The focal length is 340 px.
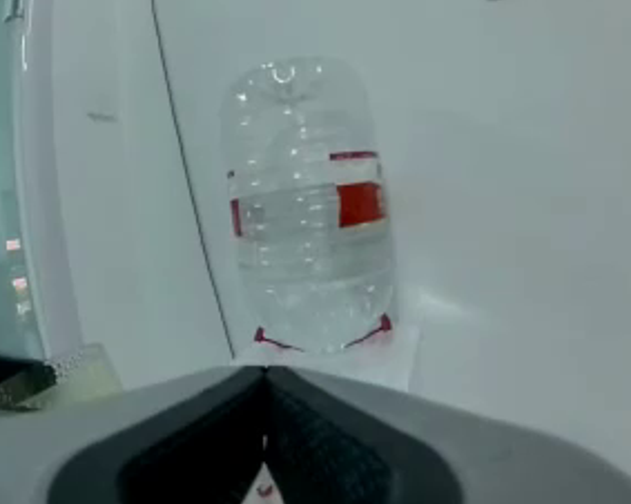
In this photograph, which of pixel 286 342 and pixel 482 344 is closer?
pixel 286 342

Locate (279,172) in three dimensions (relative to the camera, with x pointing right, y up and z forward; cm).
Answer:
(-4.8, 10.7, 44.5)

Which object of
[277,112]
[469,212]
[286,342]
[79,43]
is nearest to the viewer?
[277,112]

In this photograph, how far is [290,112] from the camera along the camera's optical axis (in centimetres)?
43.3

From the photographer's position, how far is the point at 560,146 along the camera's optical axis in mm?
521

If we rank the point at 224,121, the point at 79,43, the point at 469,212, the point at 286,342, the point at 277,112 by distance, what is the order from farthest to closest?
the point at 79,43 > the point at 469,212 > the point at 286,342 > the point at 224,121 > the point at 277,112

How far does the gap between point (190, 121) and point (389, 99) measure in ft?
1.563

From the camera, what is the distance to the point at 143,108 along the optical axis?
78.5 centimetres

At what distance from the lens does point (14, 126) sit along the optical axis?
0.589m

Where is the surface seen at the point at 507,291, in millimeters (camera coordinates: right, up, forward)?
(357, -79, 604)

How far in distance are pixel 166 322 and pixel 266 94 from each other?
70.9cm

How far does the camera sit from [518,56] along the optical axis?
508mm

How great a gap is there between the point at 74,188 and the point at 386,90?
0.787 metres

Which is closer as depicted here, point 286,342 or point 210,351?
point 286,342

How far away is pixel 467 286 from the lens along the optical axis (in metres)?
0.628

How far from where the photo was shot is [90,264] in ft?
2.503

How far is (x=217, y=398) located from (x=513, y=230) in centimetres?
63.0

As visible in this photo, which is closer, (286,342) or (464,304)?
(286,342)

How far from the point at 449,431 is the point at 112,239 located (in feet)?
3.117

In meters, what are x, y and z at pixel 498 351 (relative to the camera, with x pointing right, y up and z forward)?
(0.355, -0.198, 0.629)

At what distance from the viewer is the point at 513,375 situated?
62.6cm

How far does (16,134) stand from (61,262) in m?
0.341

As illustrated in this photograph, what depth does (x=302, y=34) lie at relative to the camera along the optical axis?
61.8 cm
